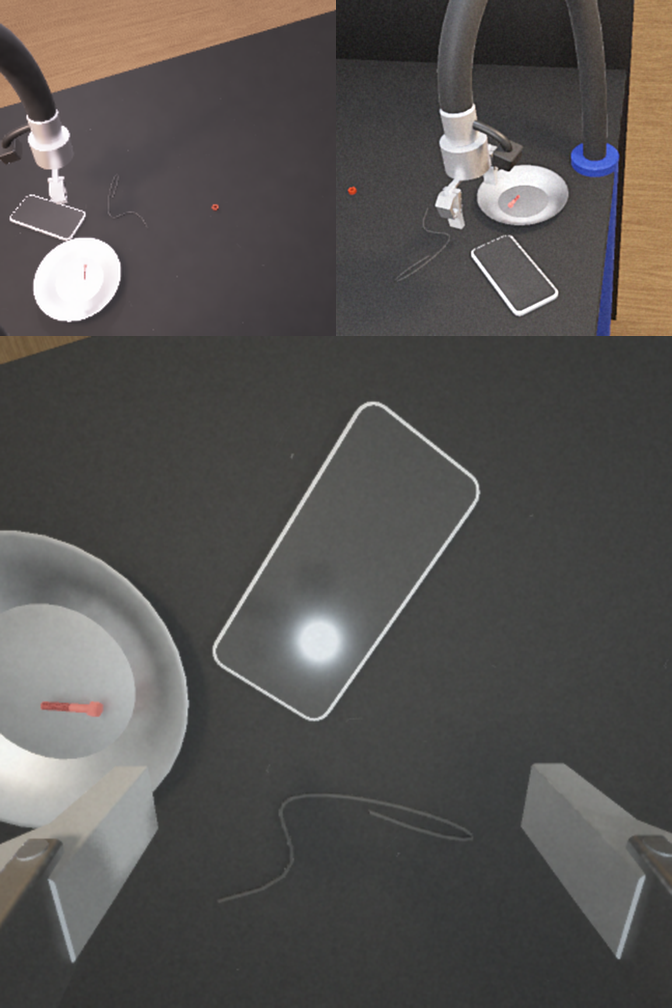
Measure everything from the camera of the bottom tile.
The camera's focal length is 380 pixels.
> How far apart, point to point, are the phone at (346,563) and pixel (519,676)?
12.5 cm
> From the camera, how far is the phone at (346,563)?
20.1 cm
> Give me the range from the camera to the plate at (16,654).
20.8 cm
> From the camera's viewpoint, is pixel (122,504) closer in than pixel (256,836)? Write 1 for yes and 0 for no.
1
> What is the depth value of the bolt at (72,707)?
21.0 cm
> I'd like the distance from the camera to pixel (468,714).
23.4 cm
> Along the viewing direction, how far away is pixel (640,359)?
19.4 cm
